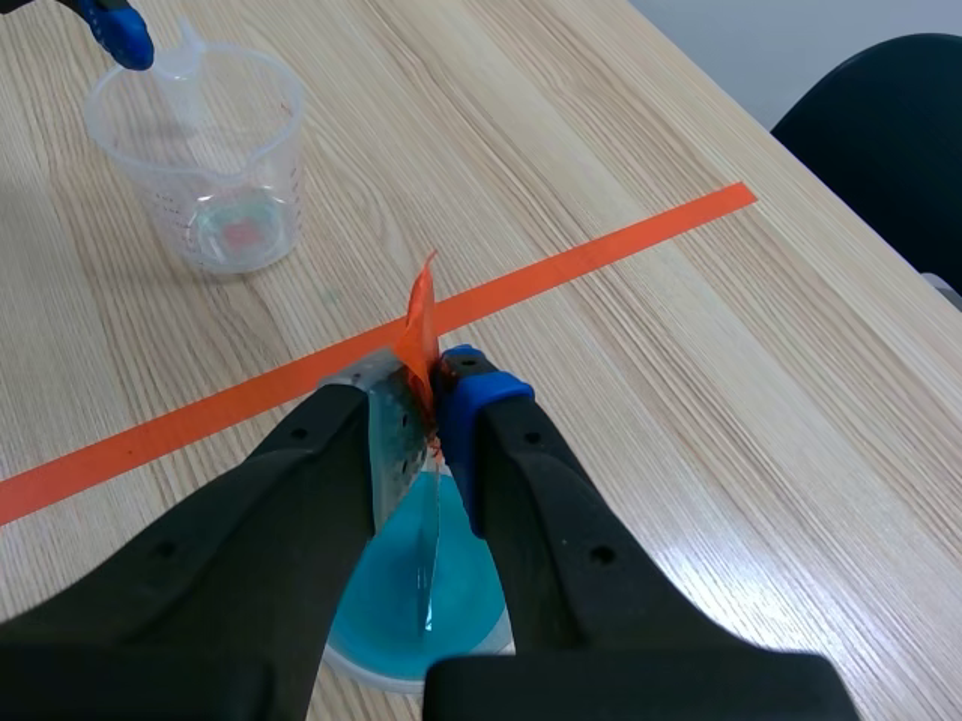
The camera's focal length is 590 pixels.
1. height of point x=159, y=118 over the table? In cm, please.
Roughly 5.3 centimetres.
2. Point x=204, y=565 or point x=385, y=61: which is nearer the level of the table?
Point x=385, y=61.
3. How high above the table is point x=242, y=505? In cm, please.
Roughly 20.9 centimetres.
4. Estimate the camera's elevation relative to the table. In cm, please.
Roughly 28.4 centimetres.
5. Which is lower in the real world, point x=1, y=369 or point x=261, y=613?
Point x=1, y=369.
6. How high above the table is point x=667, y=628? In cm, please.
Roughly 22.5 centimetres.
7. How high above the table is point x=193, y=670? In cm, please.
Roughly 23.1 centimetres.
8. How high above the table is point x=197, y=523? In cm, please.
Roughly 21.1 centimetres.
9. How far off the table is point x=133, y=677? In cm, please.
Roughly 23.1 centimetres.
